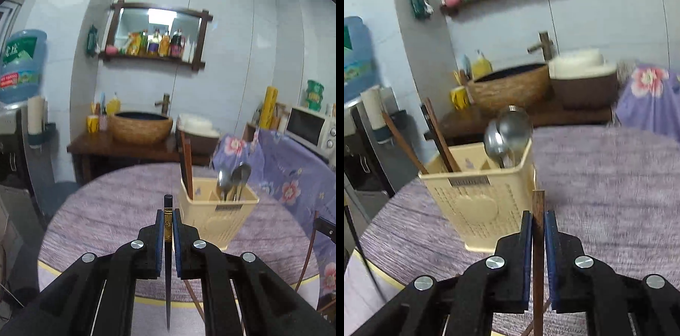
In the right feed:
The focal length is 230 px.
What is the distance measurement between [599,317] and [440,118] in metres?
1.17

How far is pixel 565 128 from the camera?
0.65m

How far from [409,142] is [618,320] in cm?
121.6

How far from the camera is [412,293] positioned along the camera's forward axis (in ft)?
0.19

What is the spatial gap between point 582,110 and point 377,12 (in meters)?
1.04

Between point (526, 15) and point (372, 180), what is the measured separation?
112.9cm

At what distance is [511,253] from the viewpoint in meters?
0.08

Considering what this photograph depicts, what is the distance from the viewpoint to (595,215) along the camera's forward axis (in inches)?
13.88

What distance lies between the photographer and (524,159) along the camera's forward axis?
0.25 meters

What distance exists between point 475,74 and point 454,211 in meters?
1.03

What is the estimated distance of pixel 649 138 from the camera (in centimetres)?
47.9

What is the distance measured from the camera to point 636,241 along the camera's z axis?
282 millimetres

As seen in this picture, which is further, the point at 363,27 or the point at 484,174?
the point at 363,27

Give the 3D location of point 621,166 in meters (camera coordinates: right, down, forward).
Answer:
(0.221, -0.001, 0.431)

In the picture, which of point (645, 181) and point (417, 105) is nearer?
point (645, 181)

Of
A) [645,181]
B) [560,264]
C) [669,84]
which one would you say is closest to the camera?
[560,264]

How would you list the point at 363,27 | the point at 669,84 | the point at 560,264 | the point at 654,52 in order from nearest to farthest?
the point at 560,264, the point at 669,84, the point at 363,27, the point at 654,52

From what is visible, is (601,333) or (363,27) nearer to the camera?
(601,333)

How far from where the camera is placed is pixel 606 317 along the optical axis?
47 mm

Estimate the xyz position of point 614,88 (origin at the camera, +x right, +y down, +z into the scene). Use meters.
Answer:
(0.340, -0.267, 0.691)

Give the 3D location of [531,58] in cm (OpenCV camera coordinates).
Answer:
(9.6, -57.9, 112.8)

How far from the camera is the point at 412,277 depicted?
0.34 meters

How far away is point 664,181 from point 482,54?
1.12m
